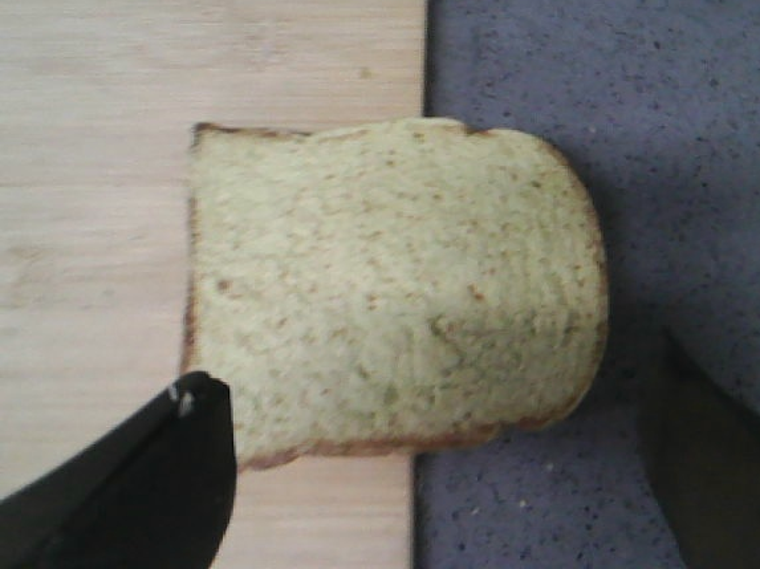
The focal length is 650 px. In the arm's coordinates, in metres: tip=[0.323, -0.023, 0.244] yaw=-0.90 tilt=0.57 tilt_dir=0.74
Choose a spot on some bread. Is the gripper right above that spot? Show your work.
Bread: at (399, 289)
Where the gripper would land: (449, 397)
Offset right in the image ≈ -0.016 m
Offset up in the image ≈ 0.036 m
Image right, in the arm's axes = (cos(yaw), sin(yaw)) = (cos(-0.90), sin(-0.90)) = (0.622, -0.783)
Image up, in the arm's axes = (-sin(yaw), cos(yaw)) = (0.783, 0.622)
Move = offset right × image right + offset up × image up = -0.016 × (0.622, -0.783) + 0.036 × (0.783, 0.622) = (0.018, 0.035) m
Goal = tip + move = (0.323, -0.023) + (0.018, 0.035) = (0.341, 0.012) m
Distance to move = √(0.018² + 0.035²) = 0.039 m
Lined up (within 0.02 m)? 0.039 ≥ 0.02, so no
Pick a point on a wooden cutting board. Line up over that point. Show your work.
Wooden cutting board: at (116, 61)
Where the gripper would land: (449, 397)
Offset right in the image ≈ -0.127 m
Offset up in the image ≈ 0.129 m
Image right, in the arm's axes = (cos(yaw), sin(yaw)) = (cos(-0.90), sin(-0.90)) = (0.622, -0.783)
Image up, in the arm's axes = (-sin(yaw), cos(yaw)) = (0.783, 0.622)
Move = offset right × image right + offset up × image up = -0.127 × (0.622, -0.783) + 0.129 × (0.783, 0.622) = (0.022, 0.180) m
Goal = tip + move = (0.323, -0.023) + (0.022, 0.180) = (0.345, 0.157) m
Distance to move = √(0.022² + 0.180²) = 0.181 m
Lined up already (within 0.02 m)? 0.181 ≥ 0.02, so no
